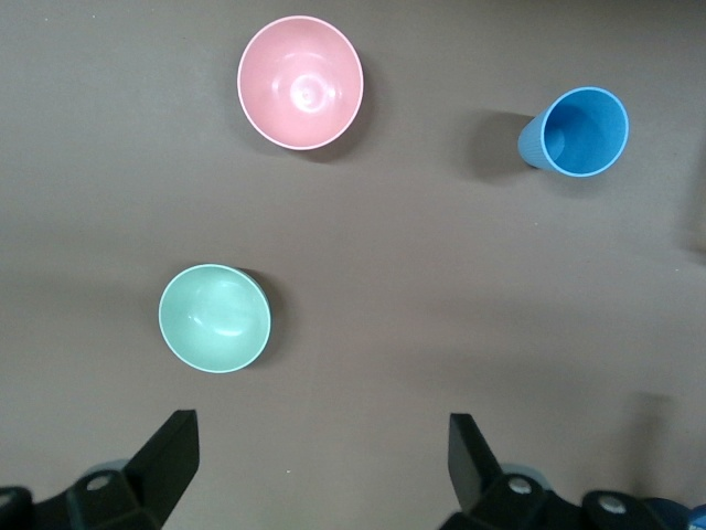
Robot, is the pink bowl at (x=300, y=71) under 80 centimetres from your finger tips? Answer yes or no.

Yes

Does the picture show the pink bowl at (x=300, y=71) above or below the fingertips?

Above

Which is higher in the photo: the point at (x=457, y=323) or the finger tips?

The point at (x=457, y=323)

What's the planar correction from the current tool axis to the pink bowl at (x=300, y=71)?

4.9 centimetres left; 24.5 centimetres up

